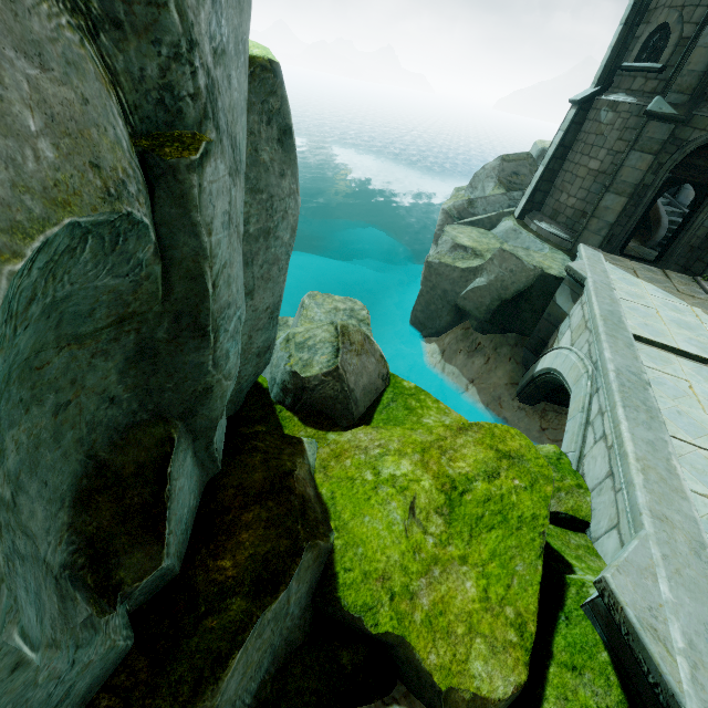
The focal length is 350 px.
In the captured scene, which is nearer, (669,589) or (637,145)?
(669,589)

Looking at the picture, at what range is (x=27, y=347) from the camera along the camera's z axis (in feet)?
4.29

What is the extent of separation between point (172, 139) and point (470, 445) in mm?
4425

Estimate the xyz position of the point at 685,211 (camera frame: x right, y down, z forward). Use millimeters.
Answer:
(13681, -5870, 14617)

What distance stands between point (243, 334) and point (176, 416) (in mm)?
2021

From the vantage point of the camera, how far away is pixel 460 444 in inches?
183

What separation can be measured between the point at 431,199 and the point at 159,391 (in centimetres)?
7749

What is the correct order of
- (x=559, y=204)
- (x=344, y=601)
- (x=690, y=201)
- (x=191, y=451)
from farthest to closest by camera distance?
(x=690, y=201)
(x=559, y=204)
(x=344, y=601)
(x=191, y=451)

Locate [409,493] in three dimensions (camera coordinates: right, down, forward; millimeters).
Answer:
(632, 1583, 4004)

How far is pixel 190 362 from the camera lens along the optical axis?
230cm

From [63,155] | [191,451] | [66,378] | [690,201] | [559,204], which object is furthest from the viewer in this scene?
[690,201]

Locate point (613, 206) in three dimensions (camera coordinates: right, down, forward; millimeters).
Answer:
(8347, -4752, 11391)

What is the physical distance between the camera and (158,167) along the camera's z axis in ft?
4.90

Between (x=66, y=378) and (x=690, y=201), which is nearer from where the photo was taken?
(x=66, y=378)

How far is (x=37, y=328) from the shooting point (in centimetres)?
130

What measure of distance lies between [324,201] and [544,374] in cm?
5514

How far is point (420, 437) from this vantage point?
4746mm

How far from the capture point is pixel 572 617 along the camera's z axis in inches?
148

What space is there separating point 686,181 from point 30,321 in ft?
51.4

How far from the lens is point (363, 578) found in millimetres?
3326

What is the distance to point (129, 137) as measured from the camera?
4.64 ft

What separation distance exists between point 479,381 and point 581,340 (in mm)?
4691
